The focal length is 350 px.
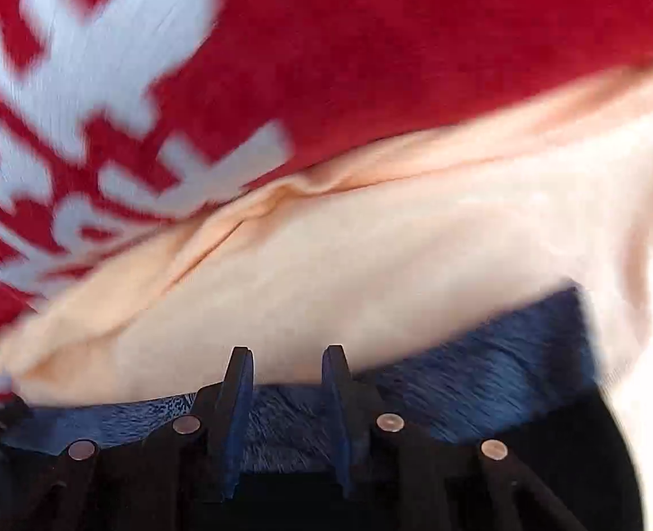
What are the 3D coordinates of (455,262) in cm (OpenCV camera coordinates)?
(5.2, -0.1, 13.5)

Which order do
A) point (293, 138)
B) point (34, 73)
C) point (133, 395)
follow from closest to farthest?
point (34, 73)
point (293, 138)
point (133, 395)

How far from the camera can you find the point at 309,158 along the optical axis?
12.5cm

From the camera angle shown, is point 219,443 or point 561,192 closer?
point 219,443

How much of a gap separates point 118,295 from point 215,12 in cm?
14.8

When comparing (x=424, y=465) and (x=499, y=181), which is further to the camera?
(x=499, y=181)

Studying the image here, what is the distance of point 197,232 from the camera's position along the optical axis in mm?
155

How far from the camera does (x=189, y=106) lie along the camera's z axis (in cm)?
9.1

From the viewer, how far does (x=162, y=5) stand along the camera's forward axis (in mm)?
63

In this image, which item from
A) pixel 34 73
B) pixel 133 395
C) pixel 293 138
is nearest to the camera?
pixel 34 73

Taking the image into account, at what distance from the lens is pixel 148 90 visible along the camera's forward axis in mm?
81

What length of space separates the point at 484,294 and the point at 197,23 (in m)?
0.136

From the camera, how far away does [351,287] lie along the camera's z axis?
142 millimetres

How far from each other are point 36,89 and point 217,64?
5.7 cm

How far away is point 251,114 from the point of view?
3.91 inches

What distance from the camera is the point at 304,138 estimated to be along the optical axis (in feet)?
0.376

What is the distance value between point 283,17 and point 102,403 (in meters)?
0.209

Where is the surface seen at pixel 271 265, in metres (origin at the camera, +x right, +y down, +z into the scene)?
(-0.024, 0.000, 0.154)

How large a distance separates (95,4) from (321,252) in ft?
0.409

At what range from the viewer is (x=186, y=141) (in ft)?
0.330

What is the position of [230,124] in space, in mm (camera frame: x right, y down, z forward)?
(-29, -44, 101)

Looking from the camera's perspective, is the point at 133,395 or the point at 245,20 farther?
the point at 133,395

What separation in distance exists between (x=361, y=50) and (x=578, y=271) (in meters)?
0.123
